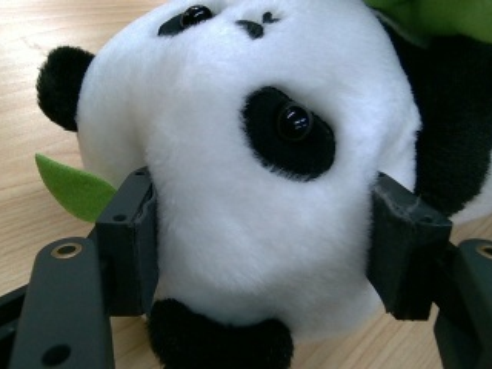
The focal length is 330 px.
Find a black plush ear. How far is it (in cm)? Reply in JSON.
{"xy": [63, 68], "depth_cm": 10.0}
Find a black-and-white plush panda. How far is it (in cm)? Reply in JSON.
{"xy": [268, 97], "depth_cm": 7.1}
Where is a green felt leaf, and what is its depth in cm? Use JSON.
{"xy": [82, 191], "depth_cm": 10.8}
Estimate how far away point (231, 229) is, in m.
0.071
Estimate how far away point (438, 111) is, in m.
0.098
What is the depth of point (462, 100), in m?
0.095
